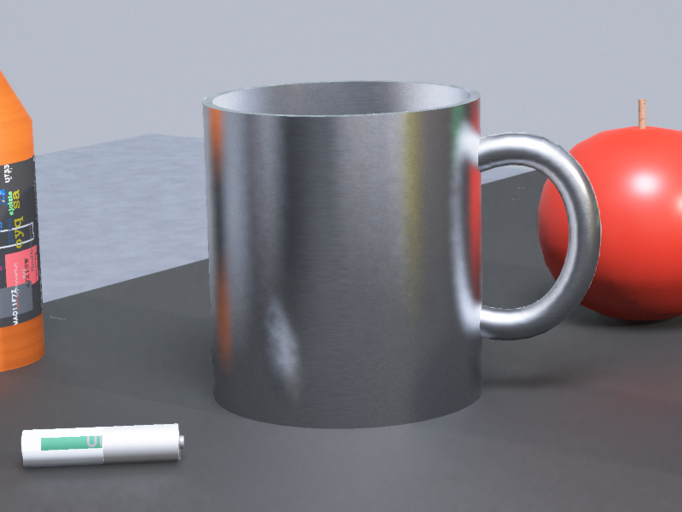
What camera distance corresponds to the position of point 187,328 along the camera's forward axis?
721 mm

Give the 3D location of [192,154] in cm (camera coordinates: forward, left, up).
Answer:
(650.5, 48.2, 33.0)

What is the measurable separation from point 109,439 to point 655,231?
0.22 meters

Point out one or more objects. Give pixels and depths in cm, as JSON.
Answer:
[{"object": "battery", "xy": [101, 445], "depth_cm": 56.2}]

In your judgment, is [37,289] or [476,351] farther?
[37,289]

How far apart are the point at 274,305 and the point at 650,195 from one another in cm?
15.7

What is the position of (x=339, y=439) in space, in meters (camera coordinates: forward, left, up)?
(0.586, 0.000, -0.053)

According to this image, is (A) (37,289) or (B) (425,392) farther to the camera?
(A) (37,289)

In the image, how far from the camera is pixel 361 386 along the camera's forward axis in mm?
593

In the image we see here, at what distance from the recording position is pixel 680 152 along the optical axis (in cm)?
69.2

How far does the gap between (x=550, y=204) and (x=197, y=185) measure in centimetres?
523.5

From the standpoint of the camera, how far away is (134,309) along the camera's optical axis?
75.3cm

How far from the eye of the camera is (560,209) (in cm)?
69.8

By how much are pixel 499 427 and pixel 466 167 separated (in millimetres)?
78

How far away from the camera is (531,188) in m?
0.99

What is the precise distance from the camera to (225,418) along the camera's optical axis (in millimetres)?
609

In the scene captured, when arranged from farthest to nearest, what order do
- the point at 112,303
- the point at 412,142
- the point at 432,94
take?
the point at 112,303, the point at 432,94, the point at 412,142

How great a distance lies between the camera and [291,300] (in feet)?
1.94
